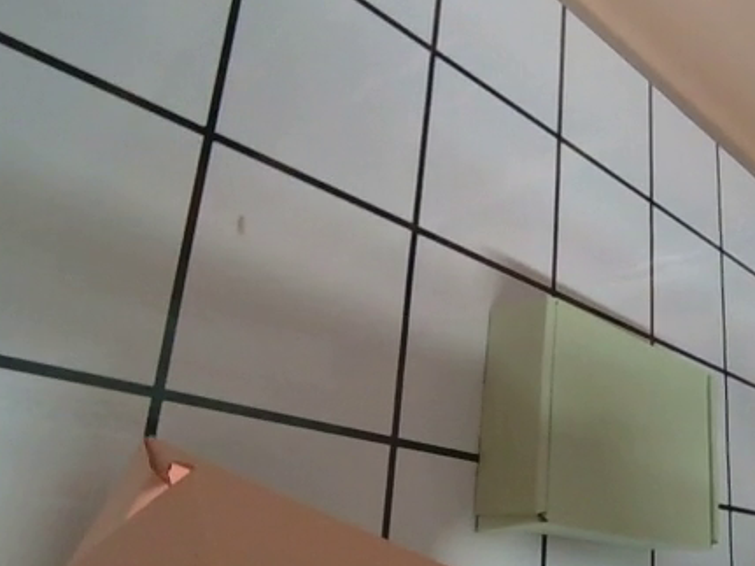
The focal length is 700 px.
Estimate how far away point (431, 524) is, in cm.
30.3
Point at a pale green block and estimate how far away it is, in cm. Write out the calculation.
Position in the image: (596, 449)
Edge pixels: (594, 539), (611, 324)
Span in pixels = sqrt((611 - 594)**2 + (539 - 324)**2) = 216 px
Real span ~ 10.6 cm
Distance = focal length * real span / span in pixels = 700 * 10.6 / 216 = 34.4 cm
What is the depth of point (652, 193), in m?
0.484
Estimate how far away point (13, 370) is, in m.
0.203
